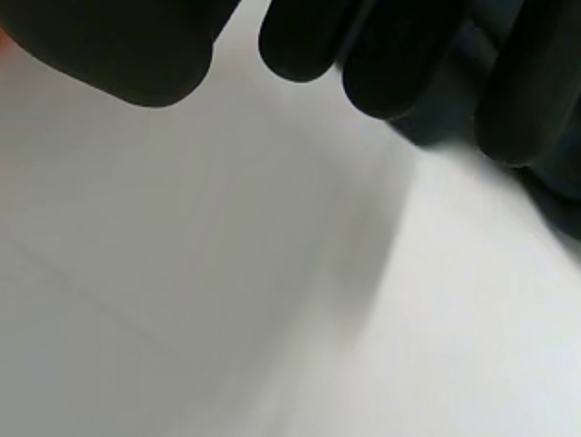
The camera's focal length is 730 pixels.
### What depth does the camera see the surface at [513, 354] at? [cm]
22.1 cm

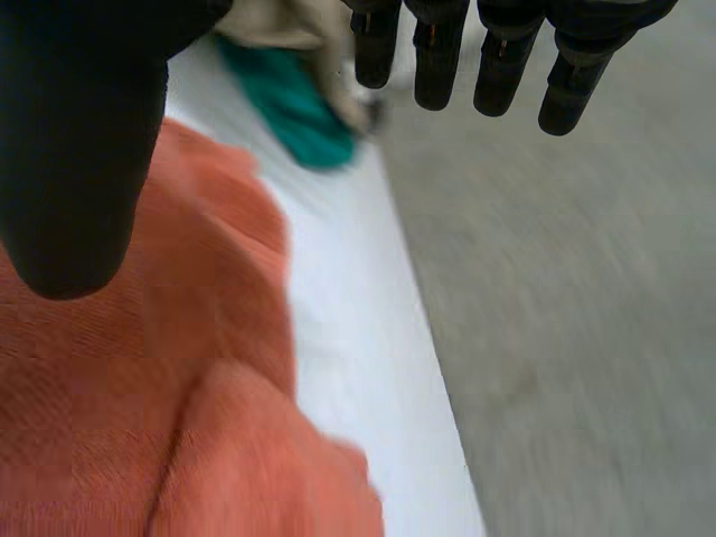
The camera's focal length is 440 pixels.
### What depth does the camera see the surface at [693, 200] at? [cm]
54.5 cm

